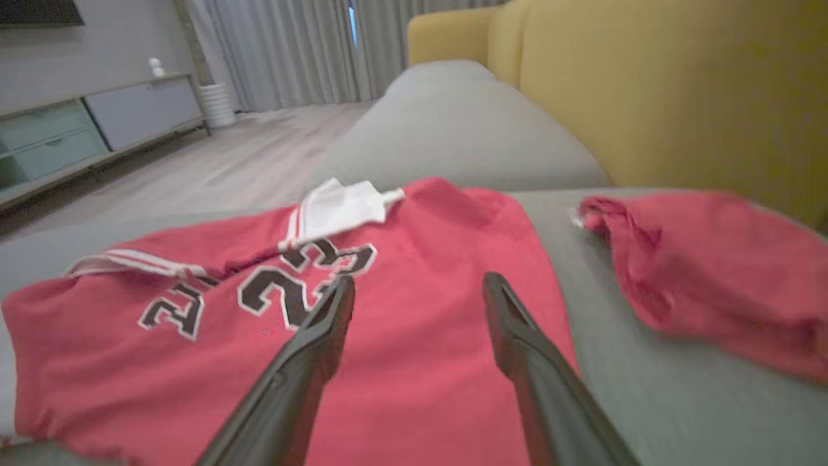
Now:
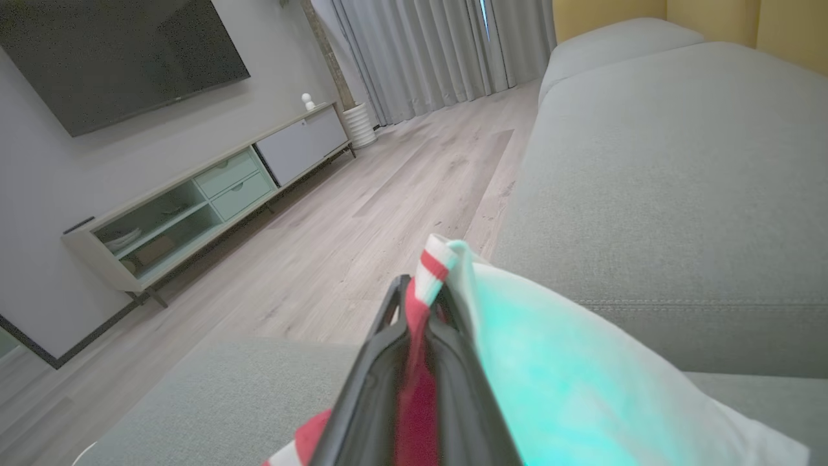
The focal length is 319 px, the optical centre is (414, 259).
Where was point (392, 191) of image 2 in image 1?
[248, 167]
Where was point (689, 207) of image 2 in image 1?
[419, 144]
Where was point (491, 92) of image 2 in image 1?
[357, 99]
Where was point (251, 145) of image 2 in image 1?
[78, 98]
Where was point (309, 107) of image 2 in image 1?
[157, 73]
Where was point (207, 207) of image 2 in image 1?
[10, 159]
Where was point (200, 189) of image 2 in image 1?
[3, 137]
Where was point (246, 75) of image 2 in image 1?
[78, 22]
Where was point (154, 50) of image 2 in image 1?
out of view
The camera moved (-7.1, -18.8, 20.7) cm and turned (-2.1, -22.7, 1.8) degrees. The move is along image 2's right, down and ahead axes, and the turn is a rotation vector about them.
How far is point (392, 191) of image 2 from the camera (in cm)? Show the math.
Match in image 1: (248, 167)
Lens distortion: small
Without the rotation = (248, 167) rotated by (2.1, 22.7, -1.8) degrees = (384, 168)
Parallax in y = 168 − 191 = -23 px
Pixels from centre = 168 − 259 = -91 px
Depth = (focal length × move down − pixels from centre × move ahead) / parallax = (319 × (-18.8) − (-91) × 20.7) / (-23) = (-5997.2 − (-1883.7)) / (-23) = -4113.5 / (-23) = 178.8 cm
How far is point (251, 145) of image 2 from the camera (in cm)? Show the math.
Match in image 1: (78, 98)
Lens distortion: too large to triangulate
Depth by eye ≈ 196.1 cm
